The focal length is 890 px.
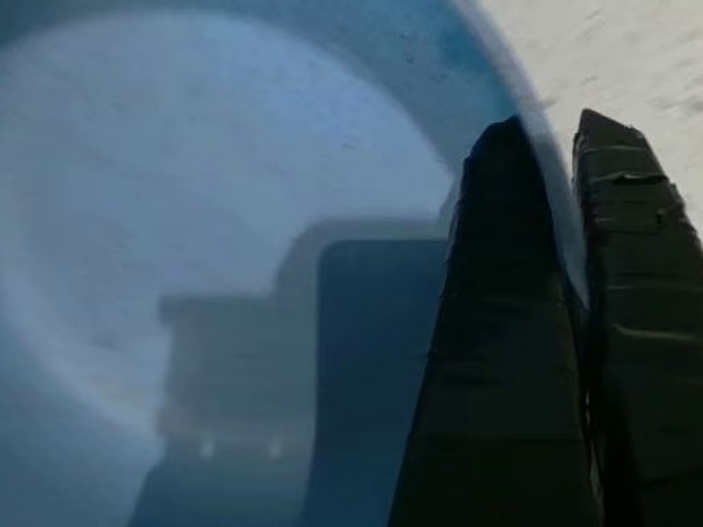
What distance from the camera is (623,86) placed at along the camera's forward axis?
0.17 m

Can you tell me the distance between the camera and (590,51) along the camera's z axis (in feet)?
0.57

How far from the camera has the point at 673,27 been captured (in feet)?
0.56

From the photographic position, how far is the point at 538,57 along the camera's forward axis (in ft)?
0.58

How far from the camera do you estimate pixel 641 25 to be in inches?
6.81

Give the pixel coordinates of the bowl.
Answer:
(48, 236)

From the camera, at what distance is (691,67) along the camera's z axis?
16.9 cm

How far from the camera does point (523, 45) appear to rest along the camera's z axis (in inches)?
7.09
